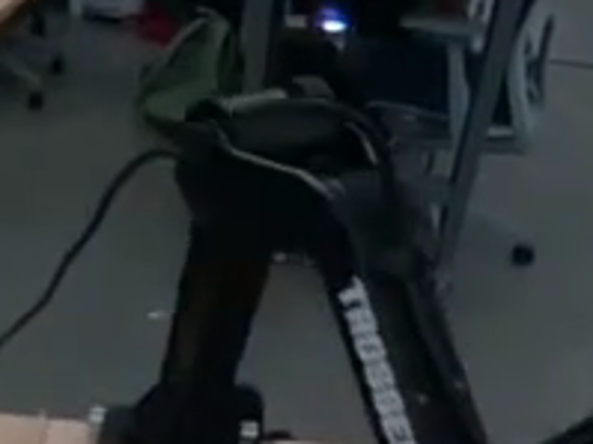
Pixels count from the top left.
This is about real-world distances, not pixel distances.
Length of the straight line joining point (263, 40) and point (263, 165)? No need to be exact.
2.1 m
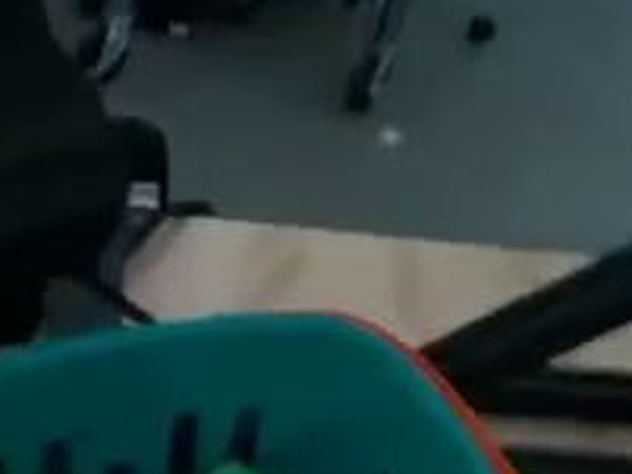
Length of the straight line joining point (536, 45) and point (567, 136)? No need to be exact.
0.4 m
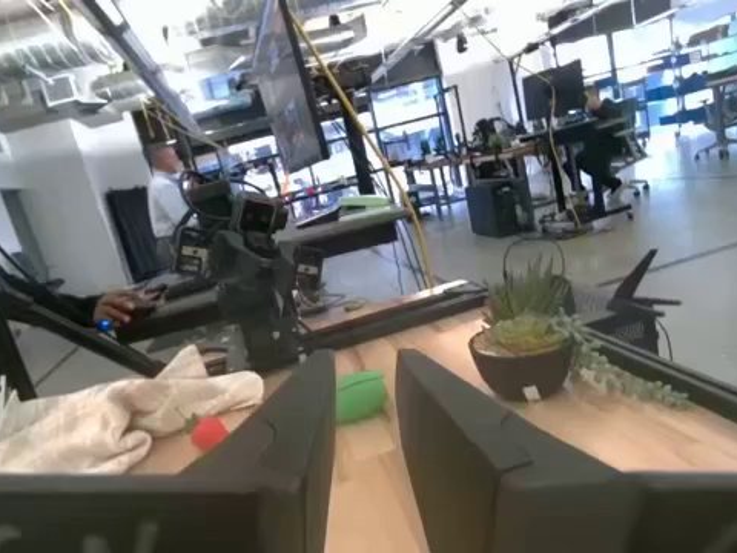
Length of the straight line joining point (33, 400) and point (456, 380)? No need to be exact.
0.8 m
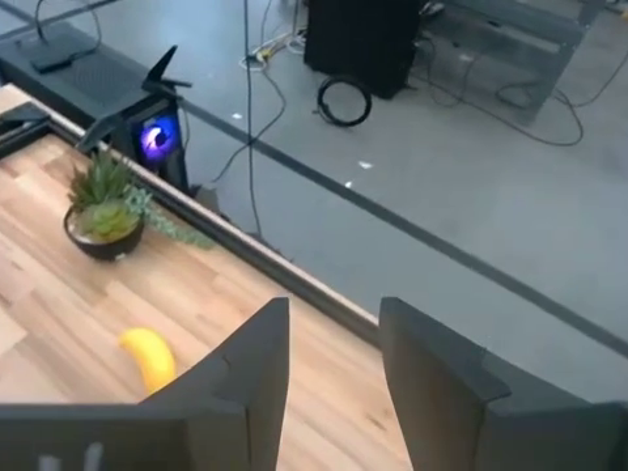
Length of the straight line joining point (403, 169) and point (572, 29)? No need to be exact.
1.1 m
